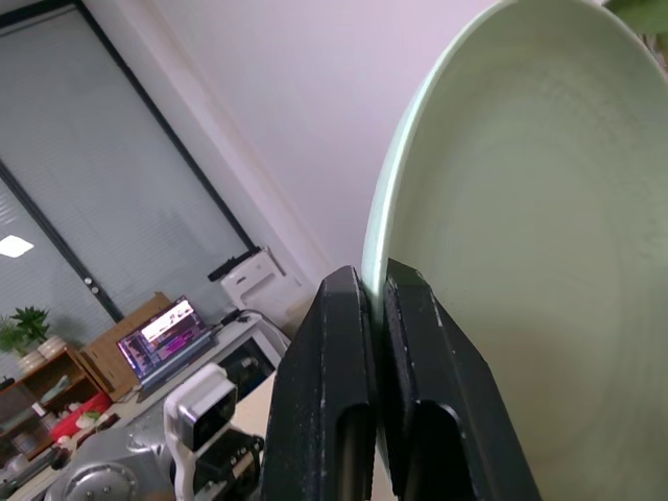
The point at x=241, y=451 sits 323 mm from the camera.
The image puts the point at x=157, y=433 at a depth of 314 mm.
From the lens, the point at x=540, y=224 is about 144 mm away.
